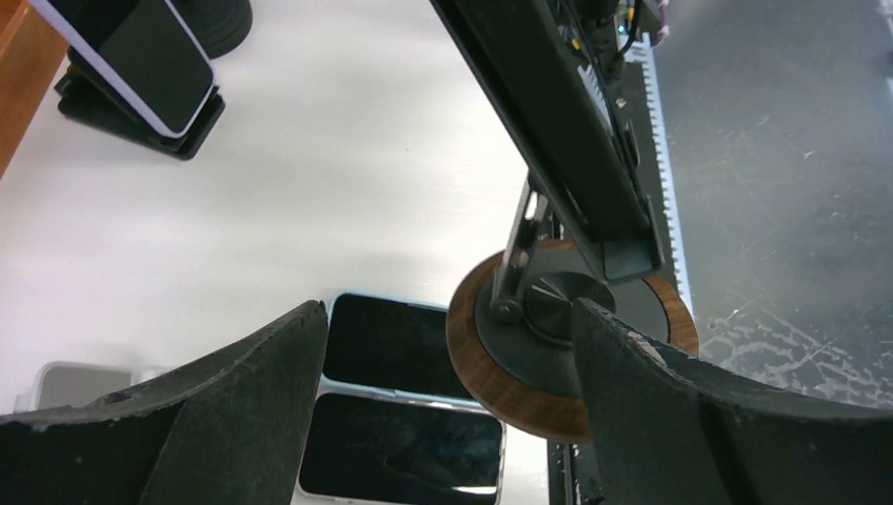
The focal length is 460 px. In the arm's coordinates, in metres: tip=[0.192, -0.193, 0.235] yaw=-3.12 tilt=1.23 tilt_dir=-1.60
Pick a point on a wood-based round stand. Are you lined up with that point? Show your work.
Wood-based round stand: pixel (547, 415)
Spot straight below the gripper: (413, 371)
Offset right in the picture ≈ 0.030 m
Offset up in the picture ≈ -0.033 m
Picture right, in the arm's axes = (cos(yaw), sin(yaw)) = (cos(-3.12), sin(-3.12)) = (-1.000, -0.022)
Picture up, in the arm's axes = (-sin(yaw), cos(yaw)) = (0.022, -1.000)
Move = offset right × picture right + offset up × picture up = 0.030 × (-1.000, -0.022) + (-0.033) × (0.022, -1.000) = (-0.031, 0.032) m
Target = tip + move = (0.192, -0.193) + (-0.031, 0.032) = (0.161, -0.161) m
Distance to move = √((-0.031)² + 0.032²) = 0.045 m
Lined up (within 0.02 m)? 0.045 ≥ 0.02, so no
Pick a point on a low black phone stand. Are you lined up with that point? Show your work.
Low black phone stand: pixel (94, 105)
Spot straight below the gripper: (413, 371)
Offset right in the picture ≈ -0.271 m
Offset up in the picture ≈ 0.213 m
Picture right, in the arm's axes = (cos(yaw), sin(yaw)) = (cos(-3.12), sin(-3.12)) = (-1.000, -0.022)
Picture up, in the arm's axes = (-sin(yaw), cos(yaw)) = (0.022, -1.000)
Move = offset right × picture right + offset up × picture up = -0.271 × (-1.000, -0.022) + 0.213 × (0.022, -1.000) = (0.276, -0.207) m
Target = tip + move = (0.192, -0.193) + (0.276, -0.207) = (0.468, -0.400) m
Distance to move = √(0.276² + (-0.207)²) = 0.345 m
Lined up (within 0.02 m)? 0.345 ≥ 0.02, so no
